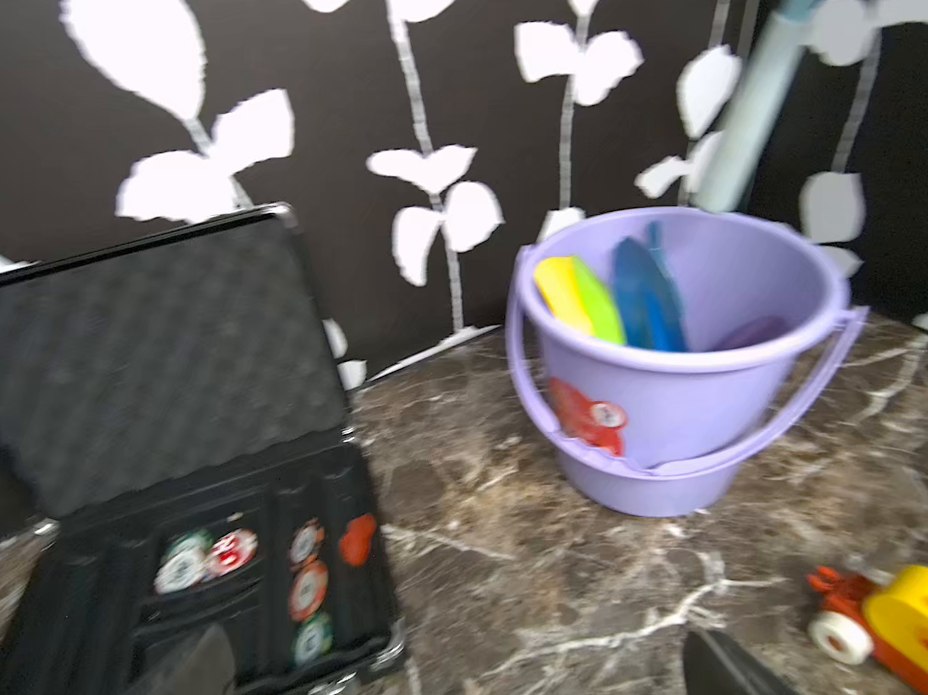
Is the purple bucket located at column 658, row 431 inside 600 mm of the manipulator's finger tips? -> yes
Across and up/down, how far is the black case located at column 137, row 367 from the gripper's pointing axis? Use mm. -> left: 272 mm; down: 82 mm
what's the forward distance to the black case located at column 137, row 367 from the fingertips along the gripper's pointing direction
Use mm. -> about 306 mm
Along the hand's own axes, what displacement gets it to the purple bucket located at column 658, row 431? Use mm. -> right: 137 mm; down: 80 mm; forward: 206 mm
